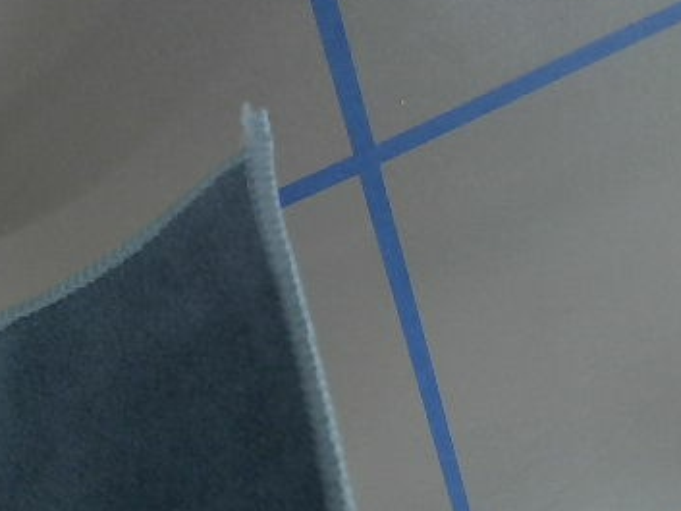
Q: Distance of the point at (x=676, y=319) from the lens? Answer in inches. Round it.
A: It's 21 in away.
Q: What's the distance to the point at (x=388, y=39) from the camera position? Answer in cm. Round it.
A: About 36 cm from the camera.
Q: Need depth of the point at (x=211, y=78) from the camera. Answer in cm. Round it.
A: 34 cm.
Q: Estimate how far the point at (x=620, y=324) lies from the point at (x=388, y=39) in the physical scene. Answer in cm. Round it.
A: Close to 24 cm.
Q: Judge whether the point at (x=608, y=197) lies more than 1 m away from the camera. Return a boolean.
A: False
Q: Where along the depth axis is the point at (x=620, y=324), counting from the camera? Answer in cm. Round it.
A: It's 52 cm away.
